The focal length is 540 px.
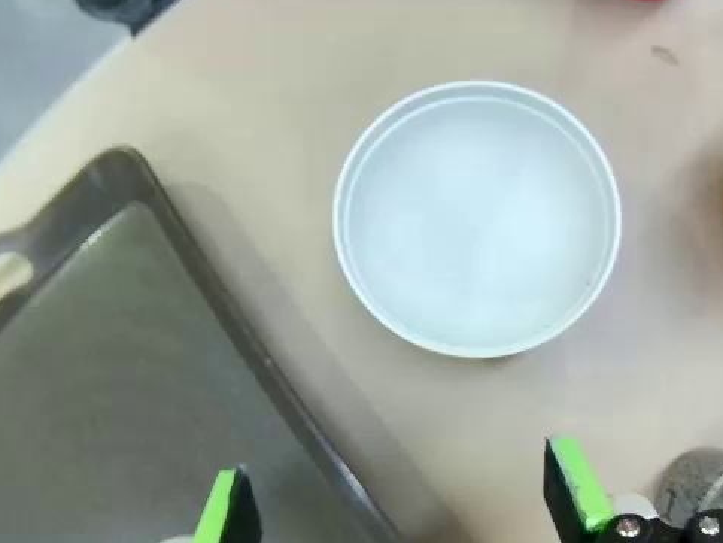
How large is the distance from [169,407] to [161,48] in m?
0.199

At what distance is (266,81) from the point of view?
0.271 m

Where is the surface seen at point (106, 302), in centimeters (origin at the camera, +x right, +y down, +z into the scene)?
(-13.1, 1.6, 25.7)

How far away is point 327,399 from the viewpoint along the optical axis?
0.238 m

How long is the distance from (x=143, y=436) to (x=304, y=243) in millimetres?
124

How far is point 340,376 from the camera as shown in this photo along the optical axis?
0.795 ft

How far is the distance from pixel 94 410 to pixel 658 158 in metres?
0.318

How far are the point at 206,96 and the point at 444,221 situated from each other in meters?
0.144

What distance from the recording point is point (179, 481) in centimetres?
23.6

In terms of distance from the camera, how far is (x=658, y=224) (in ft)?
0.794

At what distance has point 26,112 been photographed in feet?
4.100

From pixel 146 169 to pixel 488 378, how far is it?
0.190 m

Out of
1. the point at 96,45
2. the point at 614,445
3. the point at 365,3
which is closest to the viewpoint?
the point at 614,445

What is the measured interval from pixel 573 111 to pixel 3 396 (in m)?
0.350

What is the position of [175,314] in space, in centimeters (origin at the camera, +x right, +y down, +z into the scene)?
(-9.1, 2.1, 25.3)

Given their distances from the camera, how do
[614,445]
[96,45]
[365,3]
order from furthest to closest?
[96,45] → [365,3] → [614,445]

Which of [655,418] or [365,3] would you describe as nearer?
[655,418]

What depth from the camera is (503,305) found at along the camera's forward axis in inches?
8.87

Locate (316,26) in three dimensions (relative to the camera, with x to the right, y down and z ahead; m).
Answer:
(-0.025, -0.135, 0.277)

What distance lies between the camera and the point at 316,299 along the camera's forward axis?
0.790 ft

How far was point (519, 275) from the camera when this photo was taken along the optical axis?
225mm

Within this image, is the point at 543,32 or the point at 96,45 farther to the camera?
the point at 96,45
